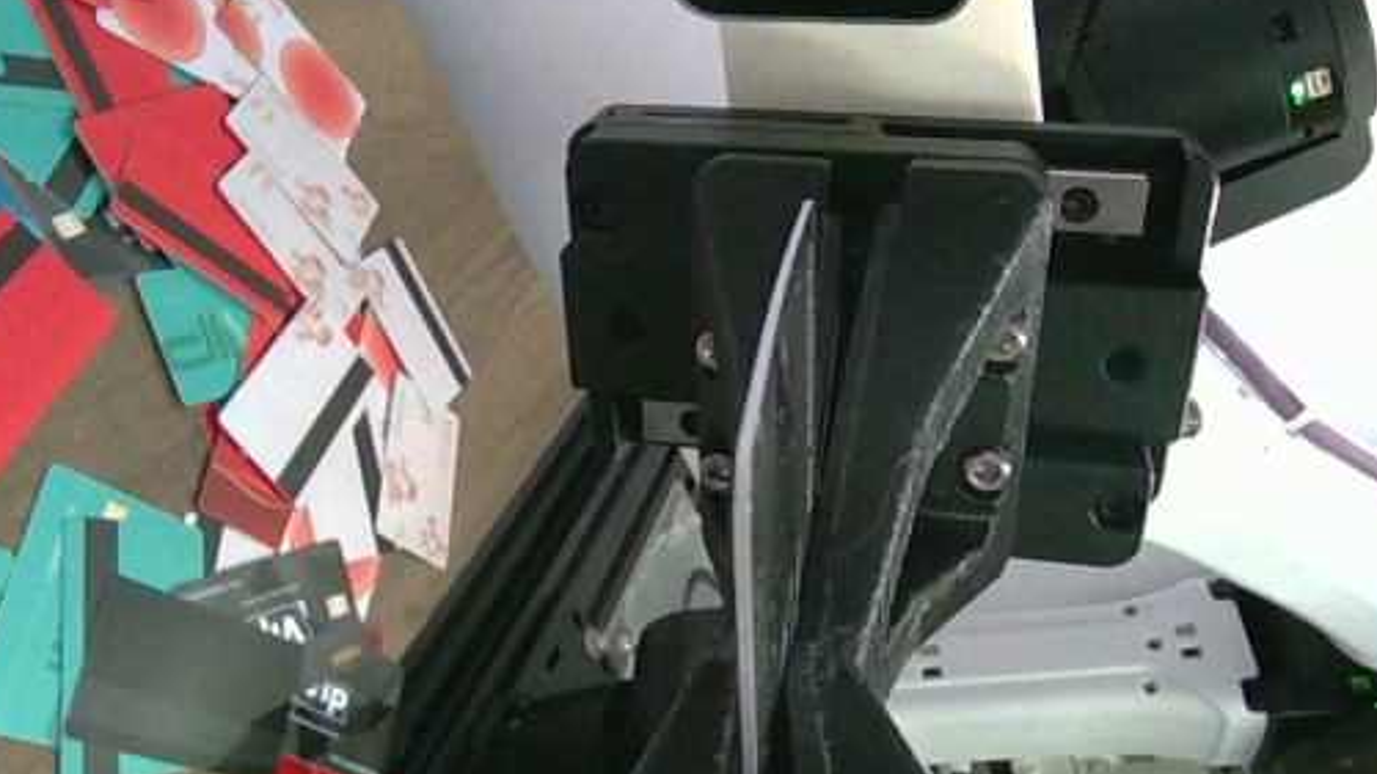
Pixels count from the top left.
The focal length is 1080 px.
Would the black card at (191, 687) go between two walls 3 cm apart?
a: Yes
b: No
b

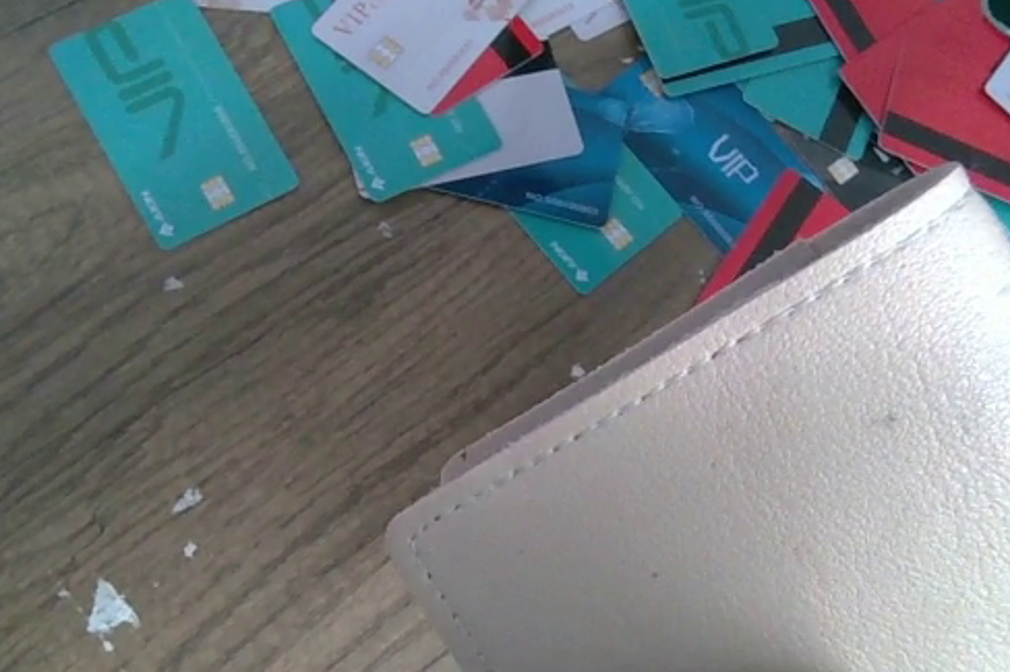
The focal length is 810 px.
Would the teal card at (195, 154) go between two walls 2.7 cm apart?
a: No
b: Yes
a

